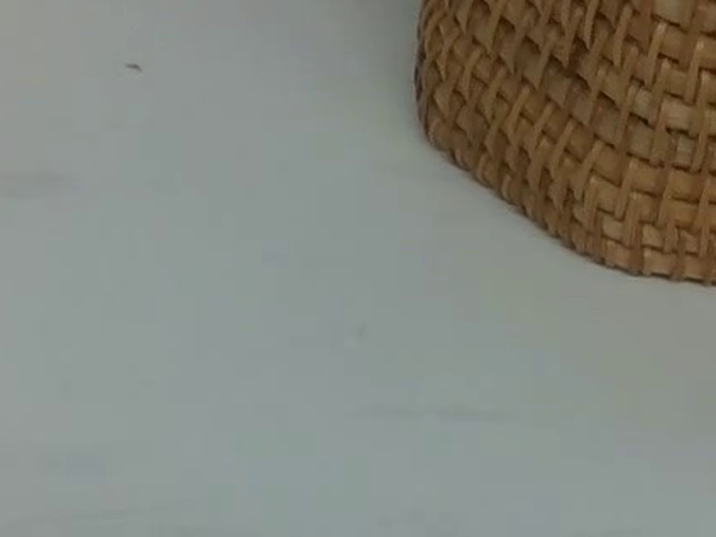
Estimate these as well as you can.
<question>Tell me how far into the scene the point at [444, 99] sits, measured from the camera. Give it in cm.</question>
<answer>The point at [444, 99] sits about 33.4 centimetres away.</answer>
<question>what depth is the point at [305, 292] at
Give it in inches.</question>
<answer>Somewhere near 11.6 inches.</answer>
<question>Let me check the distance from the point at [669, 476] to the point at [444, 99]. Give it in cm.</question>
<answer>Just about 10.6 centimetres.</answer>
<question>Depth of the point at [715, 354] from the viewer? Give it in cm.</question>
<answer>Around 29.3 centimetres.</answer>
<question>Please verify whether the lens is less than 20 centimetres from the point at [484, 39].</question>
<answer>No.</answer>
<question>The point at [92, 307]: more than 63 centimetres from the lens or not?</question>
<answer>No.</answer>
